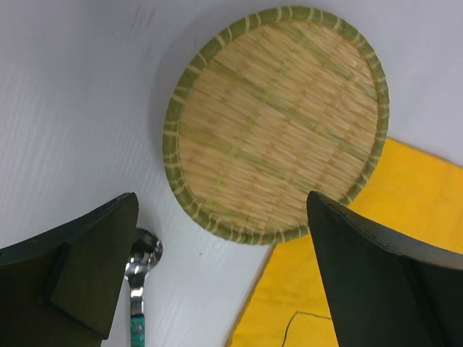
Scanning the photo from top to bottom, do you reach the teal-handled spoon at (145,253) before the green handle at (136,320)?
Yes
When packing items in order from the camera's right side to its left side, would the gripper be packed after the green handle at (136,320)?
No
Holding the green handle at (136,320) still, which way must the gripper be shifted, right or left as the camera sees it, to end up at the green handle at (136,320)?
Left
If the gripper ignored the item closer to the image's bottom edge, which of the green handle at (136,320) or the teal-handled spoon at (145,253) would it pick?
The teal-handled spoon
Would the teal-handled spoon at (145,253) be cut away before the middle if you cropped the photo bit by bit from its left side?
Yes
